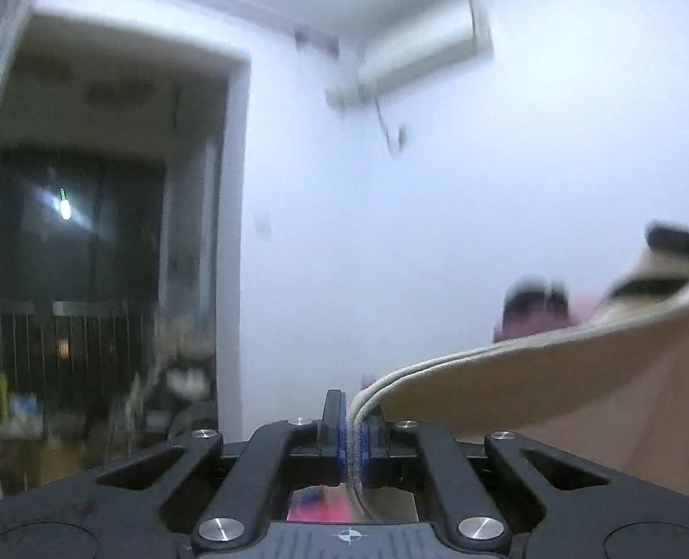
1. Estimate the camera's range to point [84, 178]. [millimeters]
2911
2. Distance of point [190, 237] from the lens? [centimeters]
293.6
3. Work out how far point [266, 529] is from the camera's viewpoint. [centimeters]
6.3
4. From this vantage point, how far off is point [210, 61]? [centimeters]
206.5
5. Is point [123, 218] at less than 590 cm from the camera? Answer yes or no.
yes
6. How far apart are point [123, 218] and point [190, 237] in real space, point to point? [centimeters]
70.9
